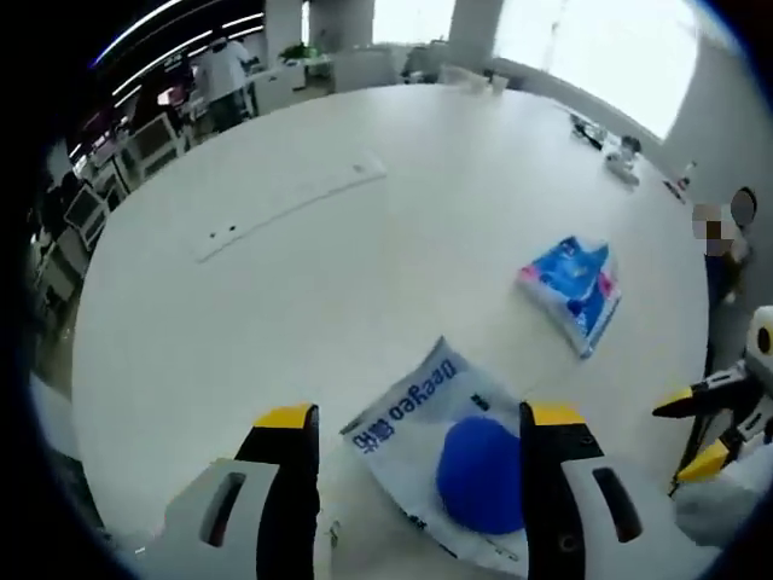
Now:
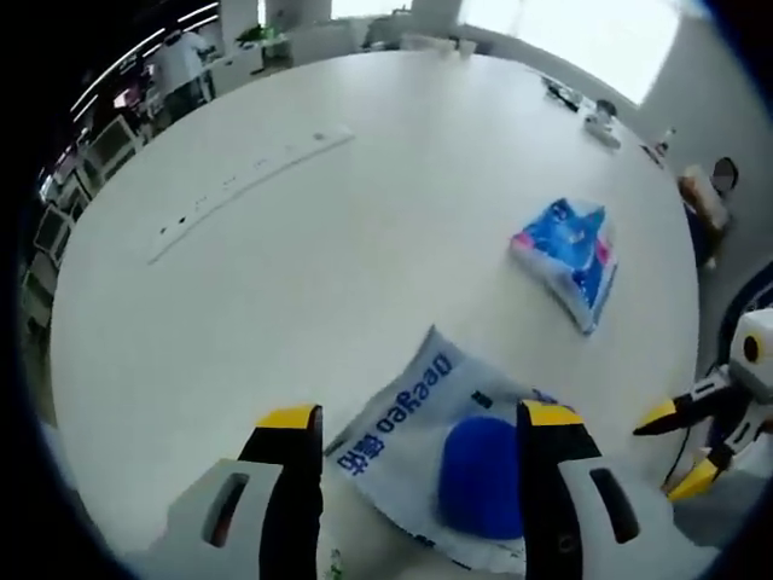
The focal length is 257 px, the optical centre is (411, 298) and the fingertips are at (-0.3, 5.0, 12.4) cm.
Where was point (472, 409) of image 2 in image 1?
[472, 409]
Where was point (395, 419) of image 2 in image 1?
[405, 408]
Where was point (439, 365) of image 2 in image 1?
[445, 368]
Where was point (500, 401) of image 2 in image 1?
[497, 407]
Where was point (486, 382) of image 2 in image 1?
[486, 388]
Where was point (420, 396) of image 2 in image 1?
[428, 392]
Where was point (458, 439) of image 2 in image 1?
[457, 435]
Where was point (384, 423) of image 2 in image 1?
[396, 411]
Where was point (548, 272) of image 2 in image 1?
[550, 301]
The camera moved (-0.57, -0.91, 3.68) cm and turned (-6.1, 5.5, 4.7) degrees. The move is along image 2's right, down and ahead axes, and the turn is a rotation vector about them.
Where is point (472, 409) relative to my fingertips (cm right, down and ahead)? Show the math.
In image 1: (472, 409)
Lens distortion: small
Without the rotation = (472, 409) rotated by (6.1, -5.5, -4.7) degrees = (452, 372)
Parallax in y = 372 − 409 = -37 px
Pixels from centre = 372 − 298 = 74 px
Depth = (focal length × move down − pixels from centre × move ahead) / parallax = (257 × (-0.91) − 74 × 3.68) / (-37) = (-233.87 − 272.32) / (-37) = -506.19 / (-37) = 13.7 cm
Right of the camera ≈ 3.6 cm
Down from the camera ≈ 6.4 cm
From the fingertips = (right, down, depth) − fingertips = (3.6, 6.4, 13.7) − (-0.3, 5.0, 12.4) = (3.9, 1.4, 1.3) cm
Between the fingers? maybe
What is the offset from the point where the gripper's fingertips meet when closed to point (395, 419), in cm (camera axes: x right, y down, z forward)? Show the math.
In image 1: (405, 408)
Lens distortion: small
Without the rotation = (405, 408) rotated by (6.1, -5.5, -4.7) degrees = (389, 379)
Parallax in y = 379 − 419 = -40 px
Pixels from centre = 379 − 298 = 81 px
Depth = (focal length × move down − pixels from centre × move ahead) / parallax = (257 × (-0.91) − 81 × 3.68) / (-40) = (-233.87 − 298.08) / (-40) = -531.95 / (-40) = 13.3 cm
Right of the camera ≈ -0.9 cm
Down from the camera ≈ 6.8 cm
From the fingertips = (right, down, depth) − fingertips = (-0.9, 6.8, 13.3) − (-0.3, 5.0, 12.4) = (-0.6, 1.8, 0.9) cm
Between the fingers? maybe
